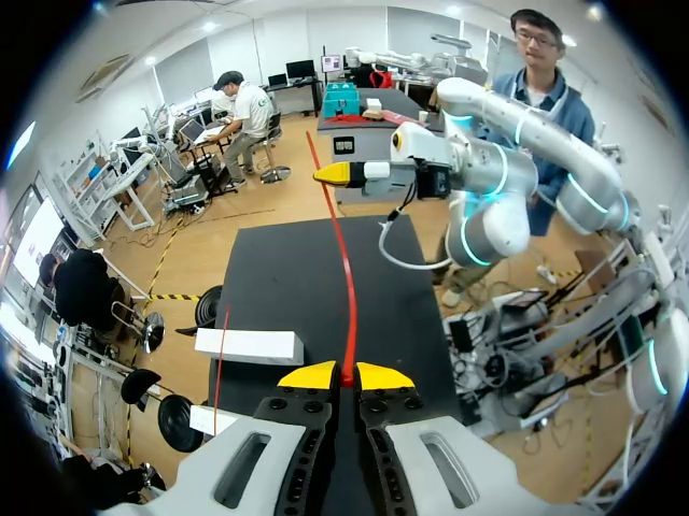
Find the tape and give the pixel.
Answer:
(345, 270)

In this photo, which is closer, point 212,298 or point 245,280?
point 245,280

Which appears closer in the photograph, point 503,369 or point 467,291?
point 503,369

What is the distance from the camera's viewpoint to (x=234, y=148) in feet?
6.040

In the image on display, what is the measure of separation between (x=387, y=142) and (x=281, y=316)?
1466 millimetres

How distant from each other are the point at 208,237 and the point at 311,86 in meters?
3.496

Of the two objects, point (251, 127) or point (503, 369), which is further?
point (251, 127)

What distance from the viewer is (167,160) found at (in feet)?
5.950

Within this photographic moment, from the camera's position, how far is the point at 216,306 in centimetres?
107.3

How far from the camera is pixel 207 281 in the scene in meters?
1.636

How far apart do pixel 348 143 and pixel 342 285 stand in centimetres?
128.7

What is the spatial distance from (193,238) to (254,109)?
1405 mm

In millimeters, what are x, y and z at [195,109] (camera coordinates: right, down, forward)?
(-3515, -3582, 3355)

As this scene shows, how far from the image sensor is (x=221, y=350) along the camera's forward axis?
464 mm

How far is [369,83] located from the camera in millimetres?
2886

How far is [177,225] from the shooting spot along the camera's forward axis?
2.071 m

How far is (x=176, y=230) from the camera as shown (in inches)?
79.59

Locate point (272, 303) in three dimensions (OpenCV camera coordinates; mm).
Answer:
(-234, 116, 663)
